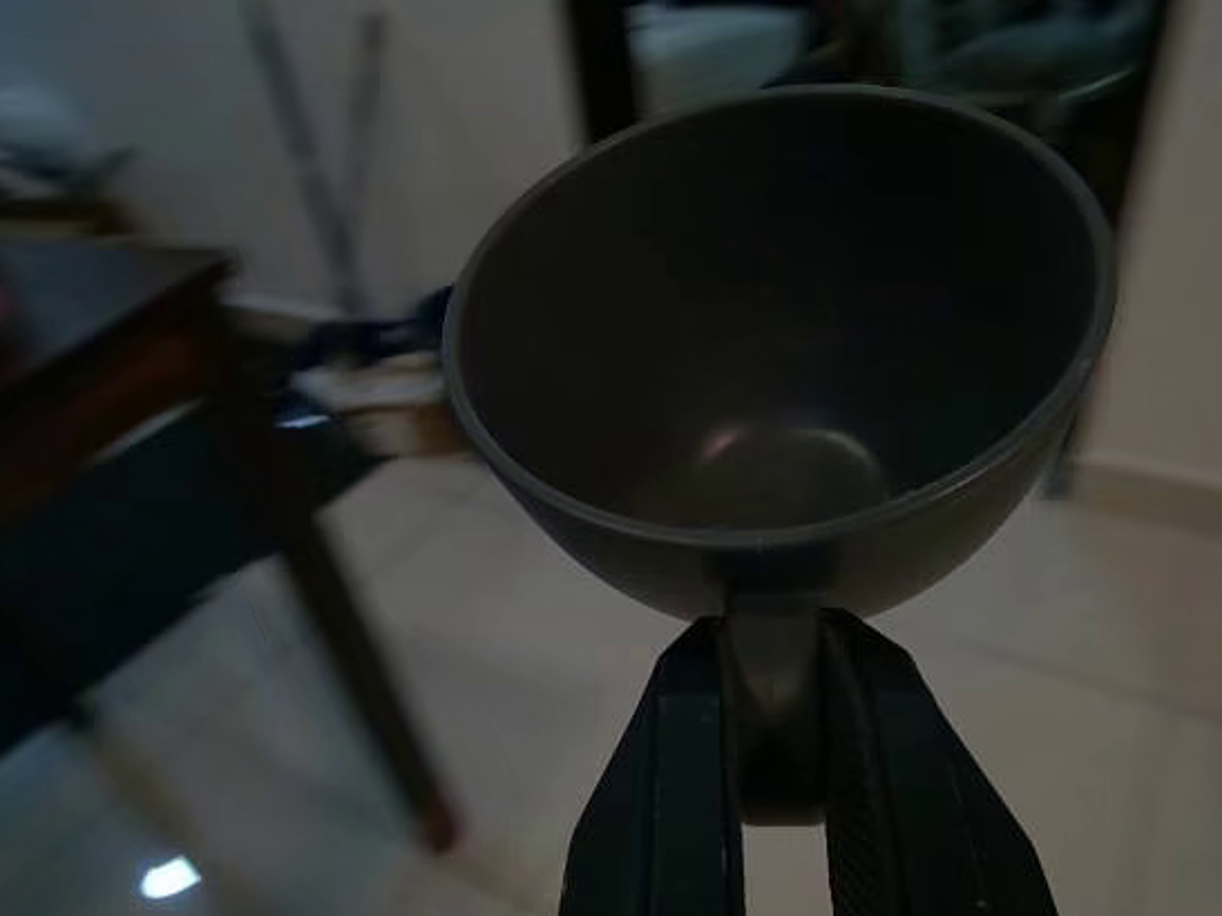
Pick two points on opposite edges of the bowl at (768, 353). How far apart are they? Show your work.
True size ≈ 7.3 cm
Edge pixels: (445, 361), (1102, 345)
Size in pixels = √((1102 − 445)² + (361 − 345)²) = 657 px
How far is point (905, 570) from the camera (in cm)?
9.6
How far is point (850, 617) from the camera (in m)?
0.095
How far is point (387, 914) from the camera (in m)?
0.933
